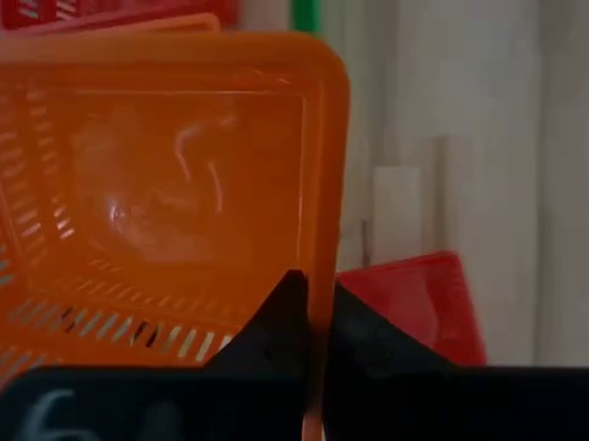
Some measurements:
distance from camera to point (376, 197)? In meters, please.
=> Its depth is about 0.378 m.
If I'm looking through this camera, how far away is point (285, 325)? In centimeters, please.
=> Roughly 7.4 cm from the viewpoint.
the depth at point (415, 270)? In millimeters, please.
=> Maybe 355 mm.
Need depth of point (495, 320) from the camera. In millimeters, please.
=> That's 359 mm.
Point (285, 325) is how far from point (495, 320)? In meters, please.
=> That's roughly 0.344 m.
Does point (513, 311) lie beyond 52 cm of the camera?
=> no
